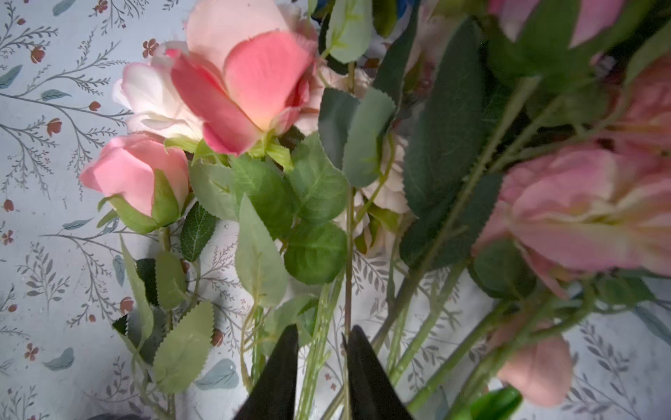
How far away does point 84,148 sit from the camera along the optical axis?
20.4 centimetres

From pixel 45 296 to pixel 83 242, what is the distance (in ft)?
0.166

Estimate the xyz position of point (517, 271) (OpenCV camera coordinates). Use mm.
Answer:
(103, 33, 125)

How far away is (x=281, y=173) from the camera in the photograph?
12.7 cm

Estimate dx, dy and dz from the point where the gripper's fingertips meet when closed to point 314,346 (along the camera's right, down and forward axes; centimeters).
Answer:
(-0.5, 3.6, 5.9)

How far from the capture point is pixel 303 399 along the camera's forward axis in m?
0.156

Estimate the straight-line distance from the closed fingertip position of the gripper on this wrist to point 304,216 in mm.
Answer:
59

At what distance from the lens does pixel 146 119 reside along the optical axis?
145mm

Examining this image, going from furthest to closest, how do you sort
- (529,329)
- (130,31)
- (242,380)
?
(130,31) → (242,380) → (529,329)

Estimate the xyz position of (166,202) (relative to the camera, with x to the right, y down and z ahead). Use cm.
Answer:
(-10.3, -0.1, 15.6)

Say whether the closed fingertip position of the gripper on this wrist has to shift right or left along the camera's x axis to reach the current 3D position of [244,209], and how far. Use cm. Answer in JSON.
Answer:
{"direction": "left", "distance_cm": 3.7}

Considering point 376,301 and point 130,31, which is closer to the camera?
point 376,301

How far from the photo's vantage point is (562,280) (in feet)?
0.319

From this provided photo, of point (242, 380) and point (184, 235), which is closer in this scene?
point (242, 380)

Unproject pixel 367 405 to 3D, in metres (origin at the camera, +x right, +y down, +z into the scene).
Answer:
(0.012, 0.052, 0.065)

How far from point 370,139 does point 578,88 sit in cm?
9.1

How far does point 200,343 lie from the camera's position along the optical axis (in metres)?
0.156

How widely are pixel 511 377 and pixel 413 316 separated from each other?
53mm

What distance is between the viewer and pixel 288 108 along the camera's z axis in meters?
0.113

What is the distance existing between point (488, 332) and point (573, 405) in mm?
78

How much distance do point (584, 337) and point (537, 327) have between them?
67mm

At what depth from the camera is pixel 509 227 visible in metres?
0.105

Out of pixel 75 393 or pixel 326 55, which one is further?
pixel 75 393

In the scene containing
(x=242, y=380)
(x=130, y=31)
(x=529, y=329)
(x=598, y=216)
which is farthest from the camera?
(x=130, y=31)

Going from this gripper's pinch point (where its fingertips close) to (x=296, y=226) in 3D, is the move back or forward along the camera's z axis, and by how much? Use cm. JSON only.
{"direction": "forward", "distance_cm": 4.1}

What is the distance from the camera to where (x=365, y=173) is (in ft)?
0.370

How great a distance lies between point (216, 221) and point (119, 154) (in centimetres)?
7.0
